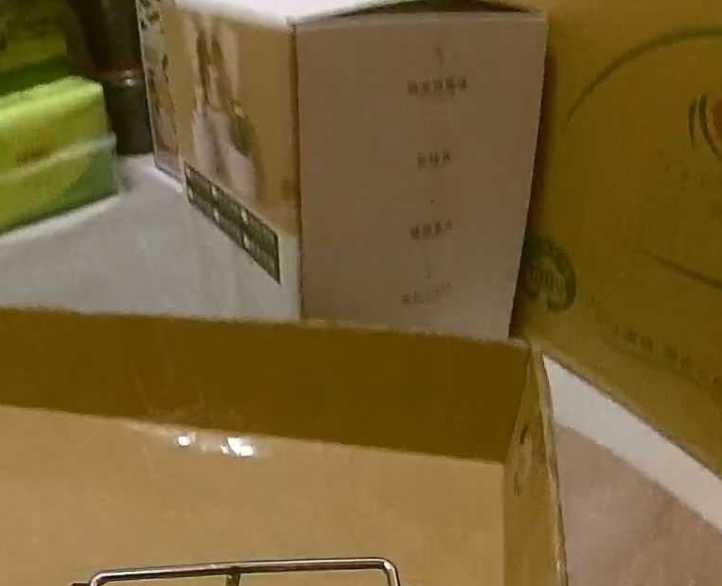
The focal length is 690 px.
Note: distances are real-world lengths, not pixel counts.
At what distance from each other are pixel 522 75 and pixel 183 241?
27.0 centimetres

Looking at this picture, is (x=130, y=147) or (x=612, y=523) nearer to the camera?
(x=612, y=523)

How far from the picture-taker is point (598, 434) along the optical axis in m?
0.33

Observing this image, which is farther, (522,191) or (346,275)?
(522,191)

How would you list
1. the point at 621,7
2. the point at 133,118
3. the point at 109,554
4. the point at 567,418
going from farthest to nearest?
the point at 133,118, the point at 567,418, the point at 621,7, the point at 109,554

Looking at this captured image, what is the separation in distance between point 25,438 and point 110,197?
0.29 m

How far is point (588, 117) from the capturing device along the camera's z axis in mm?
312

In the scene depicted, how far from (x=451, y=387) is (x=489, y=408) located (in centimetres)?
1.9

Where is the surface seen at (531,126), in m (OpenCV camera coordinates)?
(0.082, -0.081, 0.325)

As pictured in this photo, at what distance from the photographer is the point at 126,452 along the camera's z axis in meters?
0.30

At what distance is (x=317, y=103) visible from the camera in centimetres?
25.8

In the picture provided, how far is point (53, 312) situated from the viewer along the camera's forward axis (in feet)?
0.94

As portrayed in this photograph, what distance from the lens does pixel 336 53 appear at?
0.829 feet

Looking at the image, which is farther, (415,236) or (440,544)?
(415,236)

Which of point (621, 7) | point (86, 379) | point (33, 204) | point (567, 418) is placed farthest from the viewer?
point (33, 204)

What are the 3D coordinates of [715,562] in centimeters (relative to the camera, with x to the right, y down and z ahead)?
(15.8, 10.6, 26.2)

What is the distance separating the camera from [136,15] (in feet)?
1.85

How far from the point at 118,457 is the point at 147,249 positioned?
0.21 metres

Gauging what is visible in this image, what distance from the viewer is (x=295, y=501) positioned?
279 millimetres

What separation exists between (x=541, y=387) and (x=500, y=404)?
0.04 meters

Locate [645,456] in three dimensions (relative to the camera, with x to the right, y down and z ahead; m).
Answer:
(0.140, 0.073, 0.317)

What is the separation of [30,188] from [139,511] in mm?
327

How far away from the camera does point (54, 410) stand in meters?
0.32
